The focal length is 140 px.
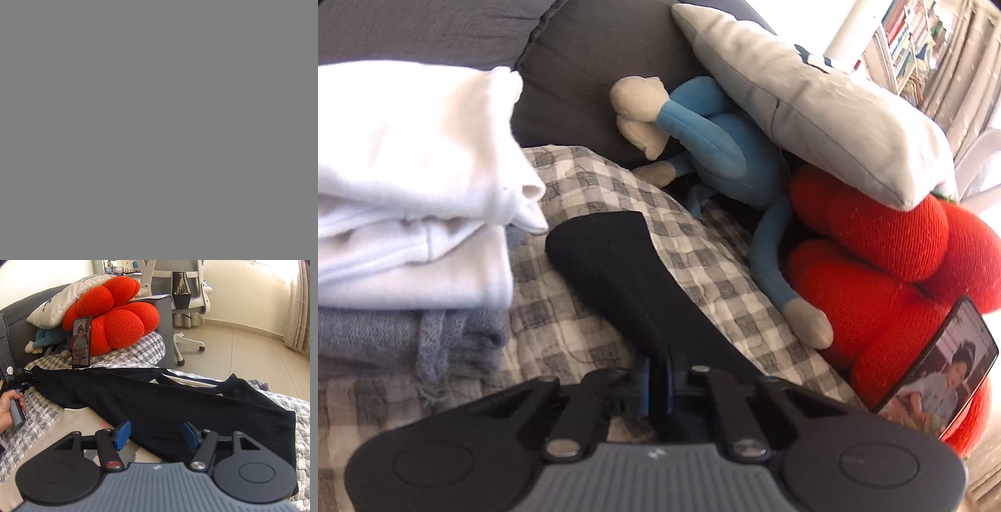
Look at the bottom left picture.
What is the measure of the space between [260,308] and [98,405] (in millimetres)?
2152

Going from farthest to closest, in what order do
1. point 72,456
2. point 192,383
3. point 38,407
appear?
point 38,407
point 192,383
point 72,456

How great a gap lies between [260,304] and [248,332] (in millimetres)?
478

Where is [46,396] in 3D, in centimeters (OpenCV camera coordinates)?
(-29.5, 2.0, 30.4)

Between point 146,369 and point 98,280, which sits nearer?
point 146,369

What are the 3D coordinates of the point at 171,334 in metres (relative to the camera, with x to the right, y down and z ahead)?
(0.090, -0.316, 0.799)

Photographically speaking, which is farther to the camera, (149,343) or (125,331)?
(149,343)

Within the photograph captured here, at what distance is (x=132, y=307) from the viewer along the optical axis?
0.45m

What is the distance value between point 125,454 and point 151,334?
1.782 ft

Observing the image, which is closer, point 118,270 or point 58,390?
point 58,390

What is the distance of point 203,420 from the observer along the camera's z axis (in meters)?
0.19

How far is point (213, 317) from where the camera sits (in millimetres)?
1768

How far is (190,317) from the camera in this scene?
1.69m

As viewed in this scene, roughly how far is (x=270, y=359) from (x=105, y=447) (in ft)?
5.05

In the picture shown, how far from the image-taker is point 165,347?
2.520ft

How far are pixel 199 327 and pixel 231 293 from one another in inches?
27.54

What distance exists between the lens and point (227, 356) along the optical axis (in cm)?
114.1

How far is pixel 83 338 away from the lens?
1.237 ft

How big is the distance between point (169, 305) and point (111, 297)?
372 millimetres

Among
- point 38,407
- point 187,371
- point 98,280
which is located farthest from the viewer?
point 187,371

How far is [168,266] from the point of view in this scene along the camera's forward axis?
0.64 metres

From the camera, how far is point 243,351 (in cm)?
119.6

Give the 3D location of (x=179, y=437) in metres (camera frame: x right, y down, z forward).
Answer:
(0.030, 0.064, 0.178)
